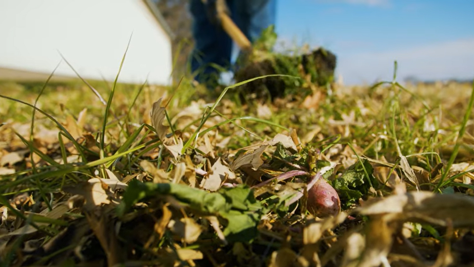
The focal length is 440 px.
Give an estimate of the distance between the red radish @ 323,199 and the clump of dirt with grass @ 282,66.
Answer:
approx. 77.2 cm
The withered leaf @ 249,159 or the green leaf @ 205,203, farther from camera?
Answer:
the withered leaf
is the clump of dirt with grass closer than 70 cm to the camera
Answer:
no
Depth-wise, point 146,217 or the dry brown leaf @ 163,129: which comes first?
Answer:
point 146,217
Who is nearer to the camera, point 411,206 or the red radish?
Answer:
point 411,206
